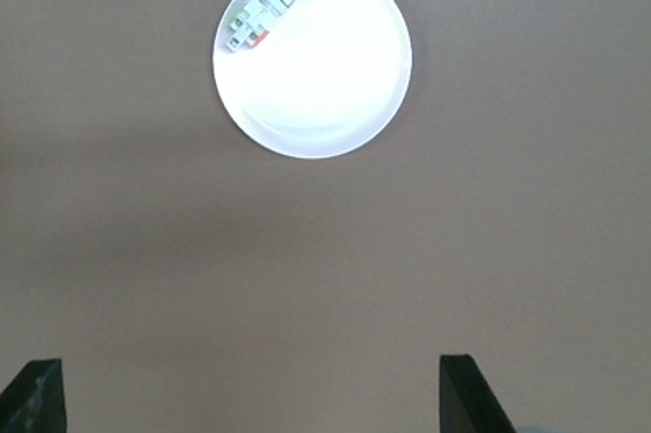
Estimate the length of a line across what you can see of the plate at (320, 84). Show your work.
Actual span ≈ 18.4 cm
Opposite edges: (213, 58), (411, 58)
Span in the image = 411 − 213 = 198 px
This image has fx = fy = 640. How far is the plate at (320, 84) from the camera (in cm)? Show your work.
Distance = focal length × actual span / span in the image = 640 × 18.4 / 198 = 59.5 cm
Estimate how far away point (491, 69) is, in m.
0.61
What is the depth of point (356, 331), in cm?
64.9
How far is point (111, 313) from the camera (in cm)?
65.1
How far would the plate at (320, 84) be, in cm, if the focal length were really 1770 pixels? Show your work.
Distance = focal length × actual span / span in the image = 1770 × 18.4 / 198 = 164.5 cm
